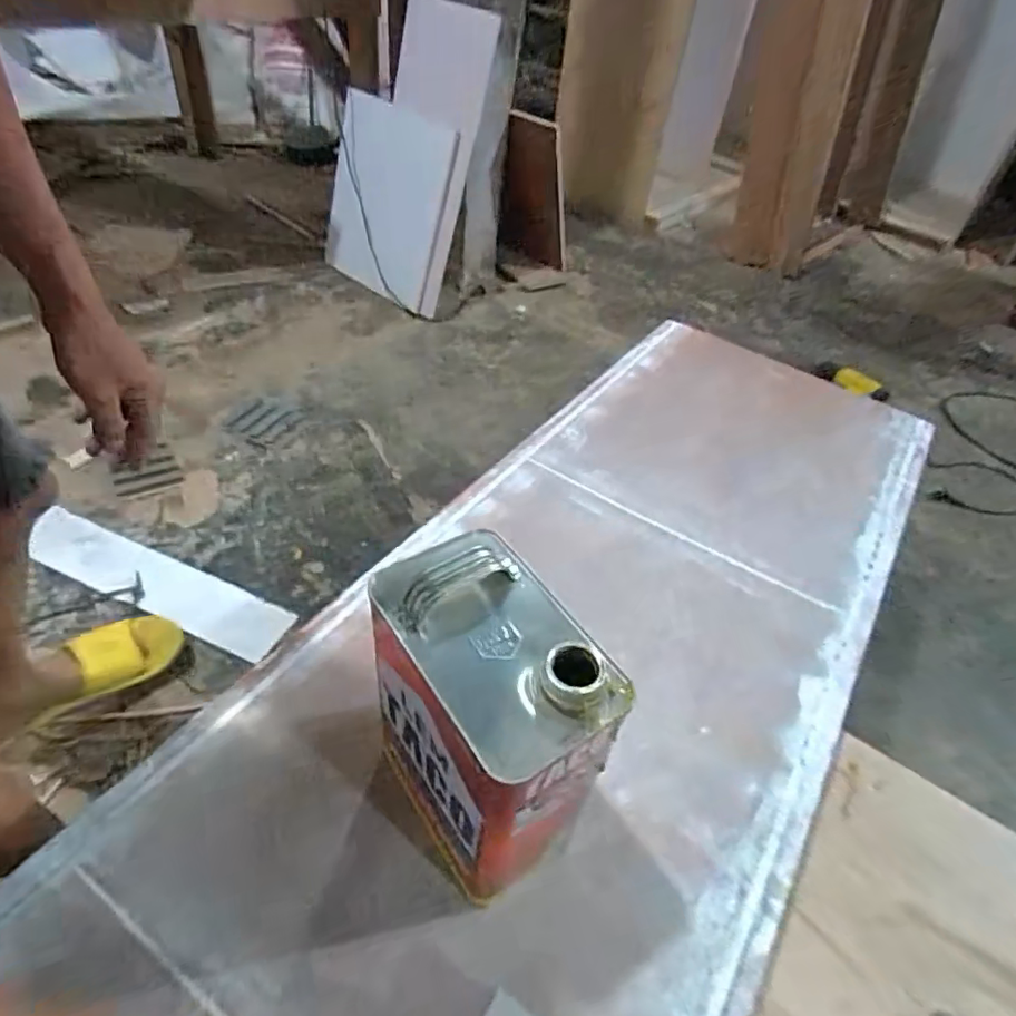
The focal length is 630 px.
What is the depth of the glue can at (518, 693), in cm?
46.9
